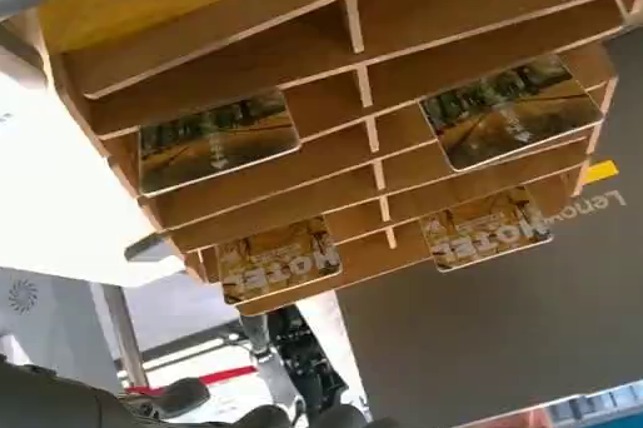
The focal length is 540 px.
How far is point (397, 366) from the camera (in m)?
0.375
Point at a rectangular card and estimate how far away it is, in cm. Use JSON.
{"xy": [223, 138], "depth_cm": 18.8}
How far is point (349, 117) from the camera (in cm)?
21.5
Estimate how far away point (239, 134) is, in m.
0.188
